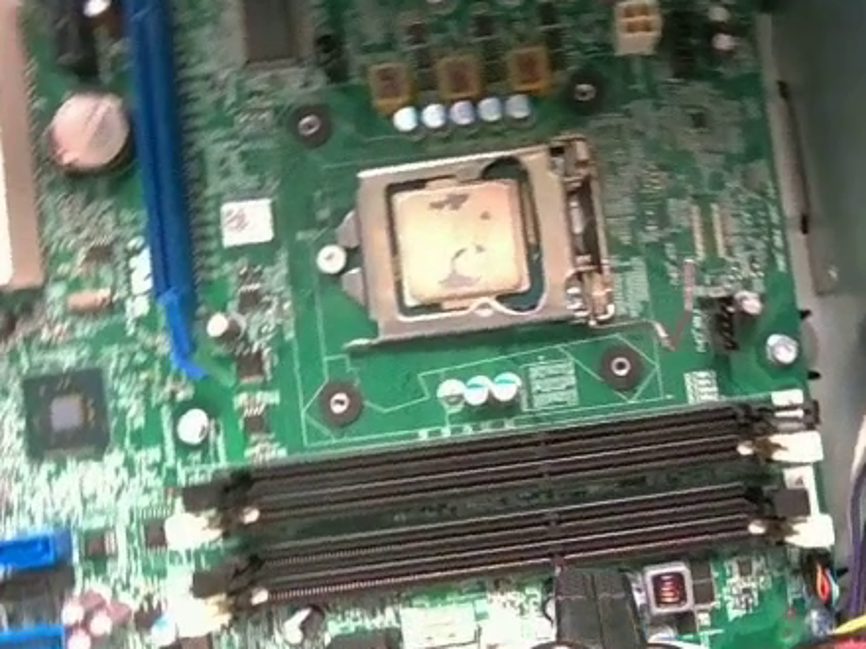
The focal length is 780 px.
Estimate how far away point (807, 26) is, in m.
0.203
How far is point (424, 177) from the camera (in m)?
0.205
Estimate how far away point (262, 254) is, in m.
0.209
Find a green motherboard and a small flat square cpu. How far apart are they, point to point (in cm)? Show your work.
Green motherboard: pixel (571, 75), depth ≈ 21.4 cm
Small flat square cpu: pixel (463, 238), depth ≈ 20.3 cm
Gap in the image plane ≈ 5.4 cm
Depth gap = 21.4 - 20.3 = 1.1 cm
Total distance = √(gap in the image plane² + depth gap²) = √(5.4² + 1.1²) = 5.5 cm
